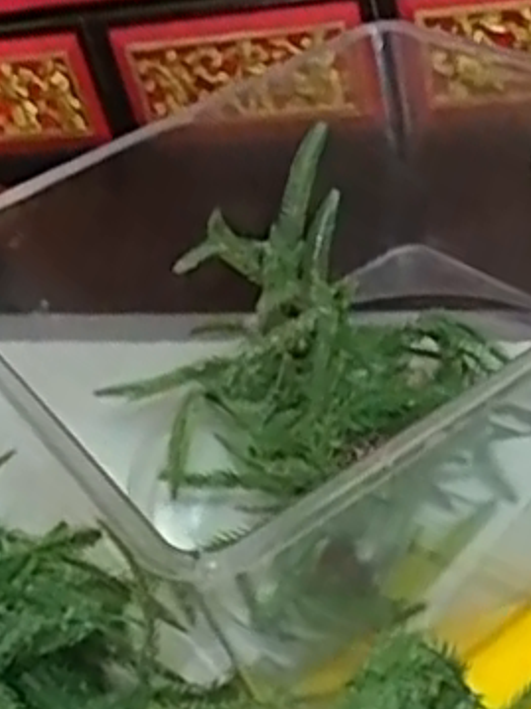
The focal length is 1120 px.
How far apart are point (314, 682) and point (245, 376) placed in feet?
0.573

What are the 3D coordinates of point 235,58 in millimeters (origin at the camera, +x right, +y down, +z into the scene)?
(-27, -275, 1042)

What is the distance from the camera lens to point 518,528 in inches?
18.61

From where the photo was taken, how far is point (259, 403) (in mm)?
566

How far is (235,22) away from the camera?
1.027m

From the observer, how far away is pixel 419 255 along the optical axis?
2.130 feet

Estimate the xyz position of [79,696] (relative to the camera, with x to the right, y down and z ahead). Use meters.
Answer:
(-0.071, 0.132, 0.432)

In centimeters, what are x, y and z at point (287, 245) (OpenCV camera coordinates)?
(1.2, -5.8, 59.9)

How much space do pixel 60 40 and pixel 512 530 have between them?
782mm

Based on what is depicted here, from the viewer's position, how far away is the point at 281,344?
1.808 ft

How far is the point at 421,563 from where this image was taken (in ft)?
1.518

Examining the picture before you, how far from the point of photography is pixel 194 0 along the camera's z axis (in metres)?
1.026

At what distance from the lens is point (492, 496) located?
50.3cm

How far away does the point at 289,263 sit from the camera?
595mm
